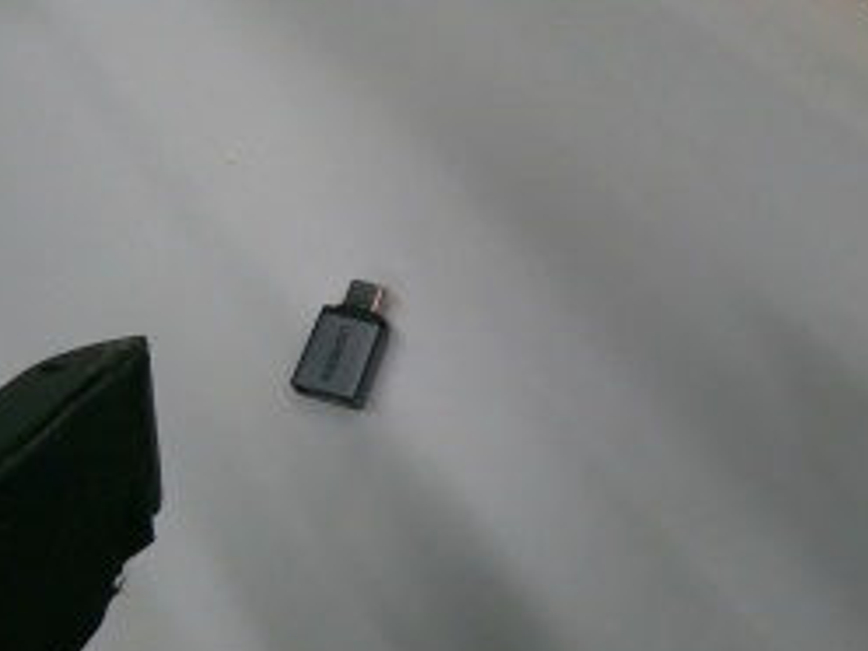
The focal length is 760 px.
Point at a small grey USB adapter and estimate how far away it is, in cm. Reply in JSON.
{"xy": [334, 365], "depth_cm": 15.2}
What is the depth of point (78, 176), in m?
0.189
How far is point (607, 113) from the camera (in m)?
0.185
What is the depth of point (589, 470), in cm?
14.4
